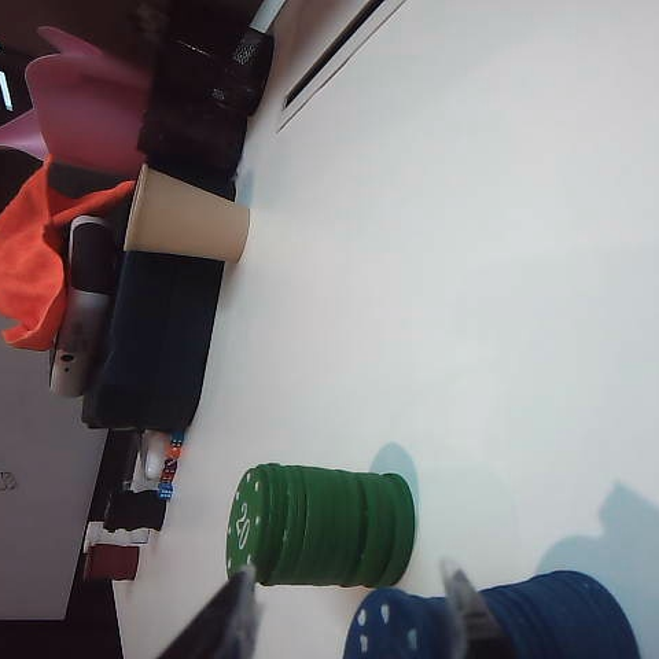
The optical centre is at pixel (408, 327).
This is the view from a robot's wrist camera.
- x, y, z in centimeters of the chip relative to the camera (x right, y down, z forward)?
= (-0.4, 5.8, 11.9)
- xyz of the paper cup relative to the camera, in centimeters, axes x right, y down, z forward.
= (-18.4, -8.9, 52.5)
